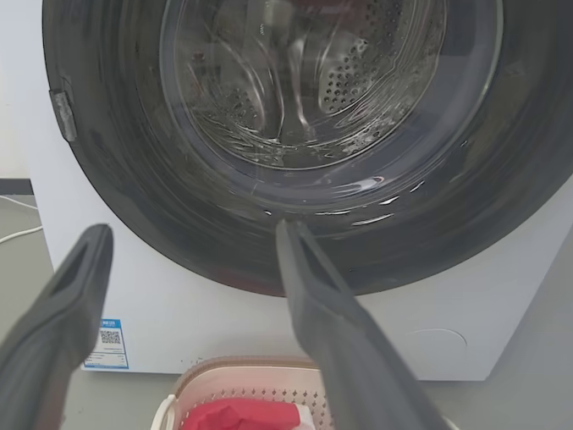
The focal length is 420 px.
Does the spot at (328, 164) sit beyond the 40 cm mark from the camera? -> Yes
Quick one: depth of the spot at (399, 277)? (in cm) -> Close to 46.7 cm.
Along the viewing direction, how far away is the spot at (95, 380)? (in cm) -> The camera is 61.0 cm from the spot at (95, 380).
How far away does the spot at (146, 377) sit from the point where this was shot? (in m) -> Somewhere near 0.623 m.
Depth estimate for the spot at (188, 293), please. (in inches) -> 20.4 in or so.
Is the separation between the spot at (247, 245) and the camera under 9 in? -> No
